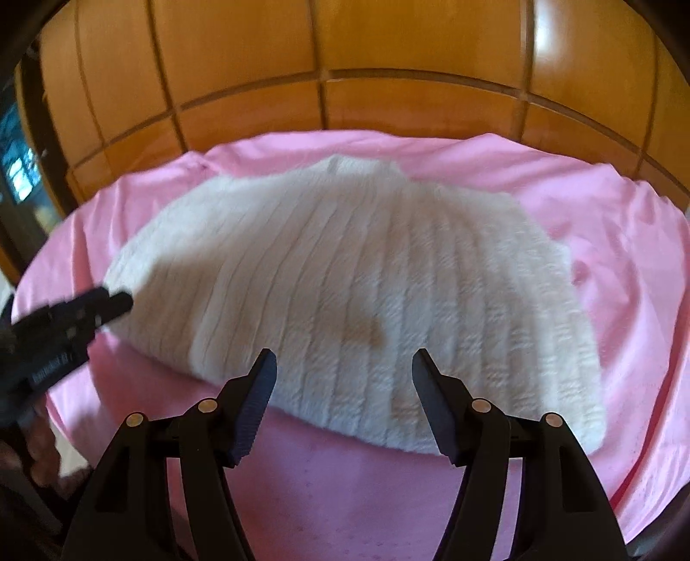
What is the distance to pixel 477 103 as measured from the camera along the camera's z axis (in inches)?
13.67

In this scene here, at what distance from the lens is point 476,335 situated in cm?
15.1

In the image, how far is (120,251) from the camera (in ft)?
0.83

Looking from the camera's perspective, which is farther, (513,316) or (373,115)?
(373,115)

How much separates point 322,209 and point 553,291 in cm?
21.2

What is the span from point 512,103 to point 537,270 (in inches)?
14.74

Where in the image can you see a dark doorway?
[22, 173]

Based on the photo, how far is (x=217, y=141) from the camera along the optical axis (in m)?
0.50

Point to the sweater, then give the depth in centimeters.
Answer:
(367,275), 18.7 centimeters

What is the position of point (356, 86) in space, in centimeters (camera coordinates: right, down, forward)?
(1.9, -36.0, 38.0)

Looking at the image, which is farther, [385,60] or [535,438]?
[385,60]

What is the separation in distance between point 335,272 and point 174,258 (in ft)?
0.55

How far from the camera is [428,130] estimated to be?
417mm

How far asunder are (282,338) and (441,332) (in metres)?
0.10

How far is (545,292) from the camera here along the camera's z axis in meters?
0.16

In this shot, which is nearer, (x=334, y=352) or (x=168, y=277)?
(x=334, y=352)

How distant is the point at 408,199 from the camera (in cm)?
24.0

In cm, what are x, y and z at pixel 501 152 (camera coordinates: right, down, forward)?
(25.4, -21.9, 34.0)

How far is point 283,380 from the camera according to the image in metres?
0.15
